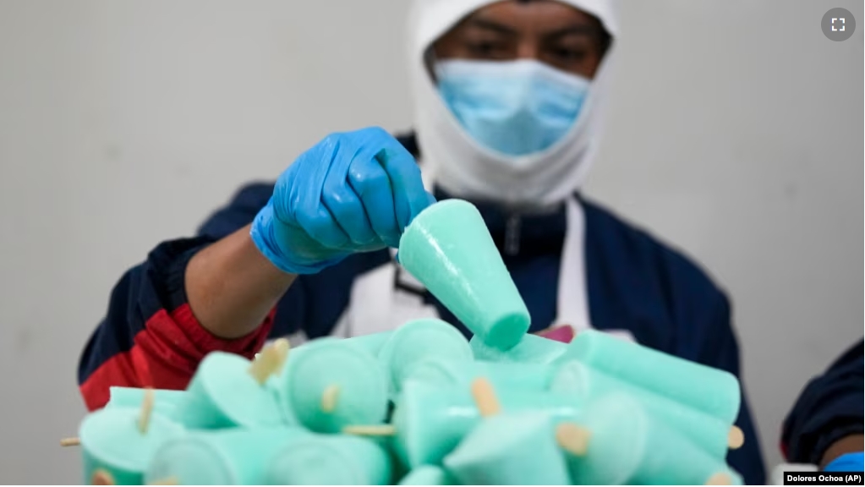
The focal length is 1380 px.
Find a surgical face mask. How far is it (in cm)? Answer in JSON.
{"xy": [511, 101], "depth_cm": 142.4}
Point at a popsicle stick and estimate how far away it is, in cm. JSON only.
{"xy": [370, 429], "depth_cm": 78.3}
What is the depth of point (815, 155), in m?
1.743
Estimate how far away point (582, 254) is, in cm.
151.4
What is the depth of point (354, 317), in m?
1.378
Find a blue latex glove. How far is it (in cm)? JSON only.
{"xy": [340, 201], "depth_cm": 101.9}
